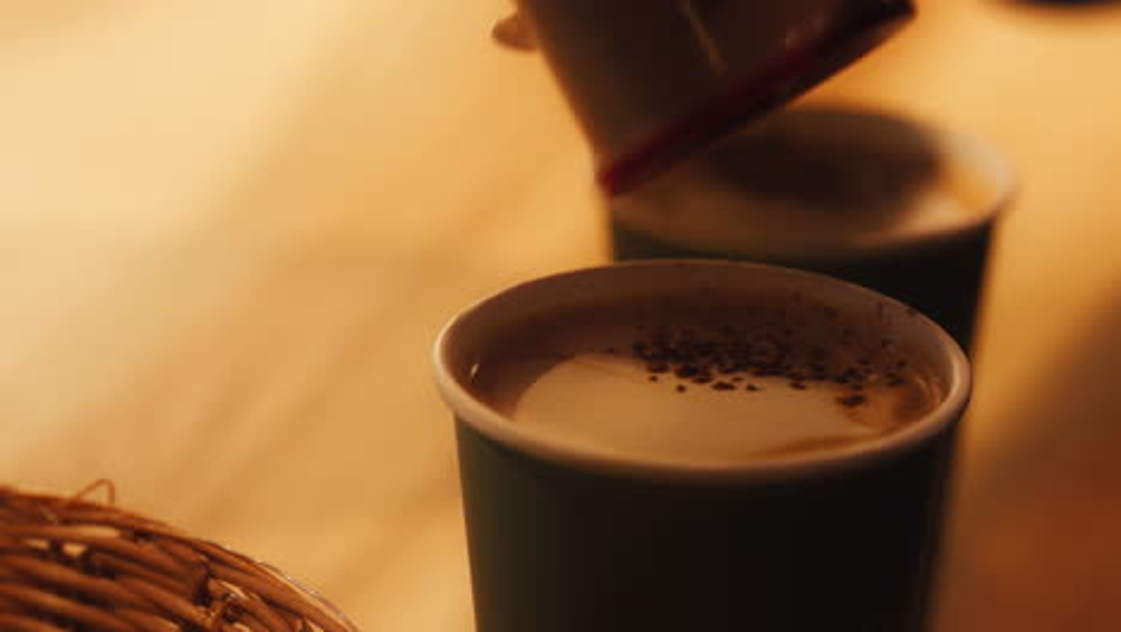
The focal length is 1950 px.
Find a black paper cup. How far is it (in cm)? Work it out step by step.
Pixel: (834, 207)
Endpoints: (604, 202), (997, 216)
Size in pixels = √((997 − 604)² + (216 − 202)²) = 393 px
Real size ≈ 8.3 cm
Distance from the camera = focal length × real size ÷ size in pixels = 1950 × 8.3 ÷ 393 = 41.2 cm
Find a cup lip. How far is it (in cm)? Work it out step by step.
Pixel: (681, 470)
Endpoints: (437, 384), (964, 403)
Size in pixels = √((964 − 437)² + (403 − 384)²) = 527 px
Real size ≈ 8.0 cm
Distance from the camera = focal length × real size ÷ size in pixels = 1950 × 8.0 ÷ 527 = 29.6 cm
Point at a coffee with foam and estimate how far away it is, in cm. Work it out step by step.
Pixel: (705, 377)
Endpoints: (470, 372), (944, 386)
Size in pixels = √((944 − 470)² + (386 − 372)²) = 474 px
Real size ≈ 8.4 cm
Distance from the camera = focal length × real size ÷ size in pixels = 1950 × 8.4 ÷ 474 = 34.6 cm
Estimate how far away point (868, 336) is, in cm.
35.1
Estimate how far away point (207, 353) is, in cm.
54.0
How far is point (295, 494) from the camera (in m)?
0.49
